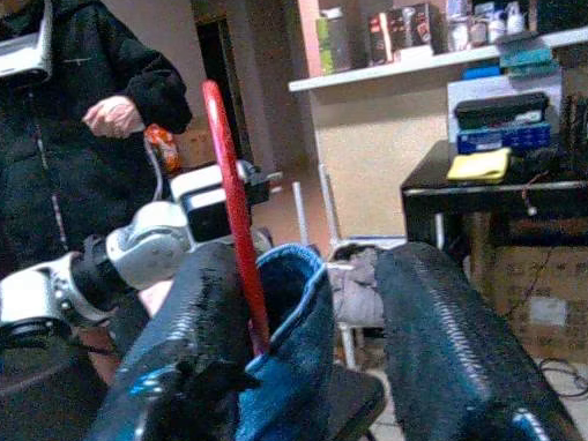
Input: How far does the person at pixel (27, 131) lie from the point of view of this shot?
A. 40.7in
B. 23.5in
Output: A. 40.7in
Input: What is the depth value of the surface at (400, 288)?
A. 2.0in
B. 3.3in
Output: B. 3.3in
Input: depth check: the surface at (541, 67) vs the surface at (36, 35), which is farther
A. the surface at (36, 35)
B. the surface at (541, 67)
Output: B. the surface at (541, 67)
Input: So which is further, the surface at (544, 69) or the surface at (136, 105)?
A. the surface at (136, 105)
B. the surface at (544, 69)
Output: B. the surface at (544, 69)
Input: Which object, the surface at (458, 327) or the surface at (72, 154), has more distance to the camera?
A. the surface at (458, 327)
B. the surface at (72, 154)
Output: B. the surface at (72, 154)
